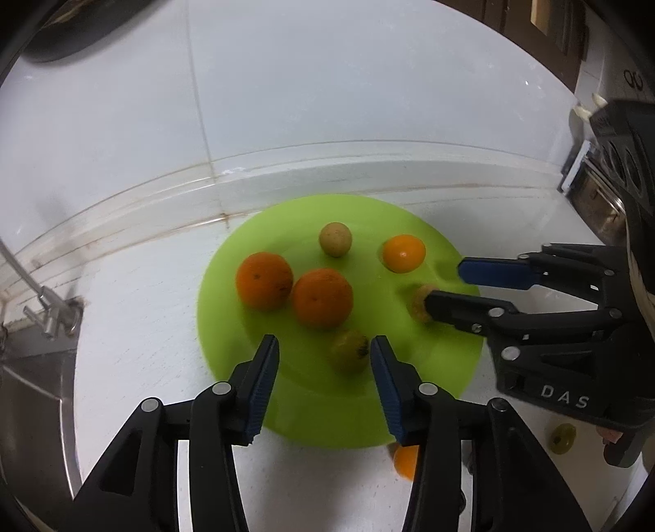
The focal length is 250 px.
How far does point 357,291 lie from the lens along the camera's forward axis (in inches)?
7.57

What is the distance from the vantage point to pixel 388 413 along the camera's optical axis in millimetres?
80

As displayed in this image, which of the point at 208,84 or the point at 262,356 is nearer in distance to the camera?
the point at 262,356

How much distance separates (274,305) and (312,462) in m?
0.11

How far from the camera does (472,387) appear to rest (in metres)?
0.15

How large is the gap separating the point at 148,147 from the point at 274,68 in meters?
0.13

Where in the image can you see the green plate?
[229,287]

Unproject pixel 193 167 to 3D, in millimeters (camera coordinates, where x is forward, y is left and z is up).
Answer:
(204, 128, 108)

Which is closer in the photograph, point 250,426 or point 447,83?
point 250,426

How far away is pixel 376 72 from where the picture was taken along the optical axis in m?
0.17

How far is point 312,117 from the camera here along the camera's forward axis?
20.3 centimetres

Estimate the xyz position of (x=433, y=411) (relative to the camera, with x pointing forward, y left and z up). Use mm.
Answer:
(65, -34, -41)

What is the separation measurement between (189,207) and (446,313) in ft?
0.80

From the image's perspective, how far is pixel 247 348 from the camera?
0.15 meters

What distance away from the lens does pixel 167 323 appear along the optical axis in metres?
0.17

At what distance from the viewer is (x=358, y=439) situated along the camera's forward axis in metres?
0.12

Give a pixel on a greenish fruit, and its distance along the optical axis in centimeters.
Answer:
(349,351), 13.9 centimeters

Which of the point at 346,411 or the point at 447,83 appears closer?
the point at 346,411

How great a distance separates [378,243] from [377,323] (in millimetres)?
77
